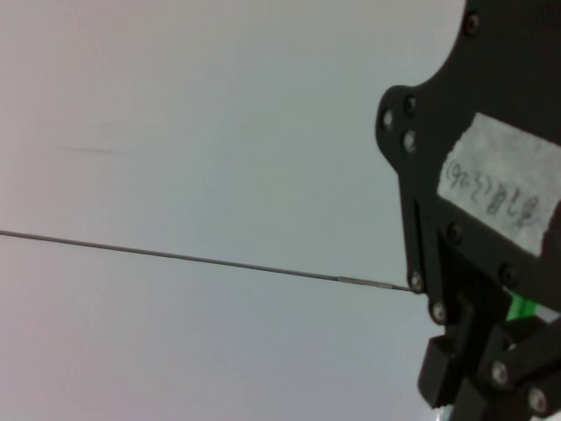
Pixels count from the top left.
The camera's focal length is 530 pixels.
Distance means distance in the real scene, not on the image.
distance point (62, 362) to point (343, 343): 22.7 centimetres
point-to-point distance point (172, 372)–point (392, 267): 20.0 centimetres
3D distance between point (208, 100) and point (415, 14): 21.1 centimetres
point (172, 372) distance from lens: 43.3 centimetres
point (320, 213) depth: 45.8 centimetres
camera-to-point (343, 343) distance: 43.8 centimetres
